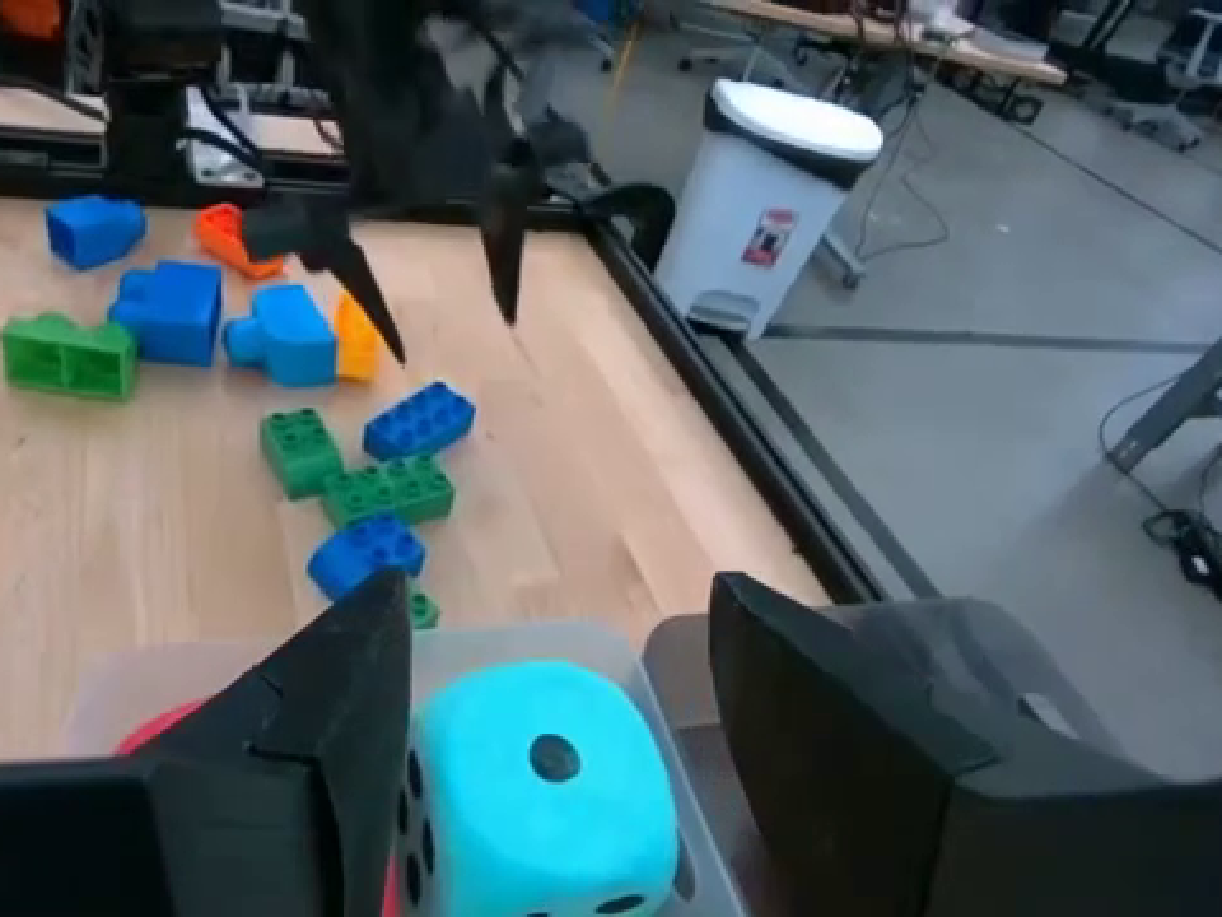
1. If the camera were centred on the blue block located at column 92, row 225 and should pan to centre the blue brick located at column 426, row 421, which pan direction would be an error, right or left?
left
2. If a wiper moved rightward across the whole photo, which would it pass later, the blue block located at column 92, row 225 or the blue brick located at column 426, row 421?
the blue brick
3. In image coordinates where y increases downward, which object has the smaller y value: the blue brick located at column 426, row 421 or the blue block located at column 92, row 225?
the blue block
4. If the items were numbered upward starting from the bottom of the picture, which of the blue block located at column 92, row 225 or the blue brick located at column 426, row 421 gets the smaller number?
the blue brick
